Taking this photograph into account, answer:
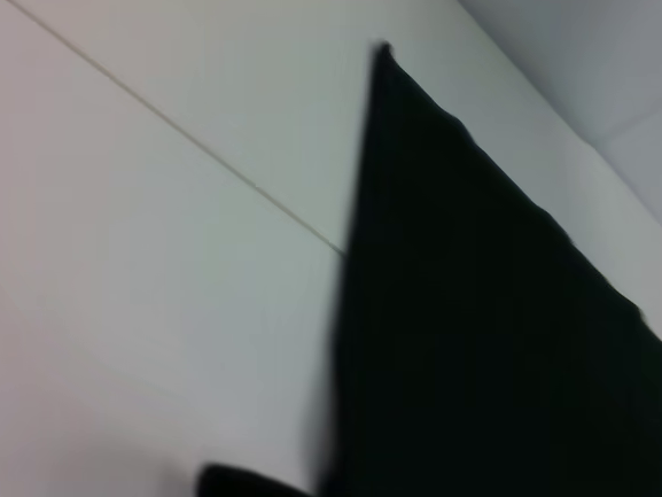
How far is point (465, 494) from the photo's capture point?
367 millimetres

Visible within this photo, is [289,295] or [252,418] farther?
[289,295]

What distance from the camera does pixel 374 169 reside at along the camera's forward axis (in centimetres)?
47.0

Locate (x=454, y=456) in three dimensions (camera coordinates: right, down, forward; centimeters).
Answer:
(6.6, 11.1, 37.7)

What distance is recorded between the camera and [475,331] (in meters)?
0.46

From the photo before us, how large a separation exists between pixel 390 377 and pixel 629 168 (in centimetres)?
78.3

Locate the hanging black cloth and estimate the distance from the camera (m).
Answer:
(479, 347), 0.456 m

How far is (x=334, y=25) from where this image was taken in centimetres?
54.6

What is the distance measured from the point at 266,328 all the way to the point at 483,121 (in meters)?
0.46

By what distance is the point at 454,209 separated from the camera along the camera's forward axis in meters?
0.53

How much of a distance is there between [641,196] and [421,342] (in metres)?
0.78

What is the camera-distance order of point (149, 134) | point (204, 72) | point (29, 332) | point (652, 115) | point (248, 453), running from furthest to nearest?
point (652, 115)
point (204, 72)
point (149, 134)
point (248, 453)
point (29, 332)

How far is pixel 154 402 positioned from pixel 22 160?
0.10 metres

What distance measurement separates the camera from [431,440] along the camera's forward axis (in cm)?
36.8

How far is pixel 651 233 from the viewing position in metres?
1.01

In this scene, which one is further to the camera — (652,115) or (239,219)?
(652,115)

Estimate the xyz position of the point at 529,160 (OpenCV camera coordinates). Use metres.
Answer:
(0.213, -0.095, 0.756)

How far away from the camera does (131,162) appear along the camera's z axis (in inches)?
12.11
